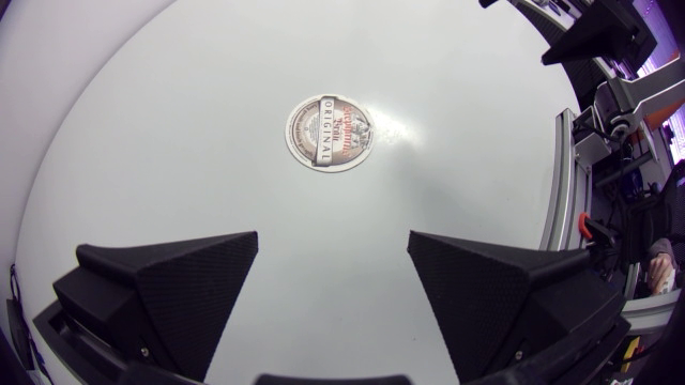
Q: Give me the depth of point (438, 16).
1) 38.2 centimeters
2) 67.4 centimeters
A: 1)
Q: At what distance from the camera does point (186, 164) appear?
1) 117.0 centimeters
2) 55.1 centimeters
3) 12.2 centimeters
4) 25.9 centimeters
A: 4)
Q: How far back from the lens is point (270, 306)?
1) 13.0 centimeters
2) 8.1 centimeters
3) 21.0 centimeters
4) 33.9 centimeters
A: 3)
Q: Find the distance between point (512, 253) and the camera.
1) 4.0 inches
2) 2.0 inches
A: 2)
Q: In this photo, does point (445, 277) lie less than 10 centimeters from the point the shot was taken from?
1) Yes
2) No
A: 1)
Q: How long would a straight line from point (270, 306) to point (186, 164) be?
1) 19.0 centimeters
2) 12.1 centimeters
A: 1)
